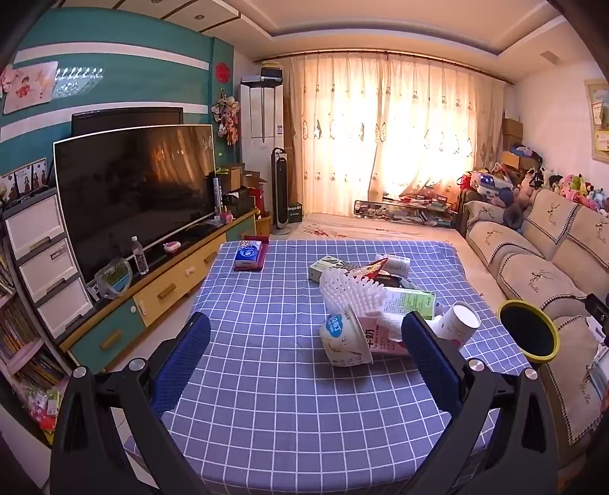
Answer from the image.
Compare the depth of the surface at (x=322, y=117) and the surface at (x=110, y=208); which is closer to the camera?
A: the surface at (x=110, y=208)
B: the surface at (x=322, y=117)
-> A
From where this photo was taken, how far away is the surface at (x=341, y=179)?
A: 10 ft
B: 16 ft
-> A
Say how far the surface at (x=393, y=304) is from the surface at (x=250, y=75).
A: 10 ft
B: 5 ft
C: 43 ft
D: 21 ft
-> A
